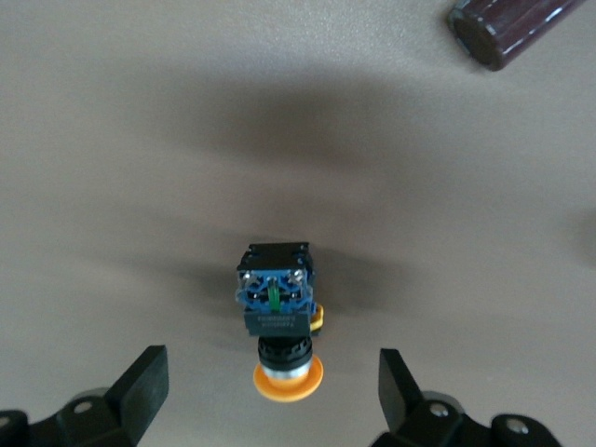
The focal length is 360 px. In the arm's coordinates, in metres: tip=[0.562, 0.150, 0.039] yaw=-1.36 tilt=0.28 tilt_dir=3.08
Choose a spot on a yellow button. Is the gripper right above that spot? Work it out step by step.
Yellow button: pixel (277, 321)
Going straight down, the gripper lands at: (280, 334)
Error right in the image ≈ -0.001 m
Error up in the image ≈ 0.007 m
Image right, in the arm's axes = (cos(yaw), sin(yaw)) = (cos(-1.36), sin(-1.36)) = (0.209, -0.978)
Image up, in the arm's axes = (-sin(yaw), cos(yaw)) = (0.978, 0.209)
Move = error right × image right + error up × image up = -0.001 × (0.209, -0.978) + 0.007 × (0.978, 0.209) = (0.007, 0.002) m
New position = tip + move = (0.562, 0.150) + (0.007, 0.002) = (0.569, 0.152) m
Length of the move = √(0.007² + 0.002²) = 0.007 m
Lined up (within 0.02 m)? 0.007 < 0.02, so yes
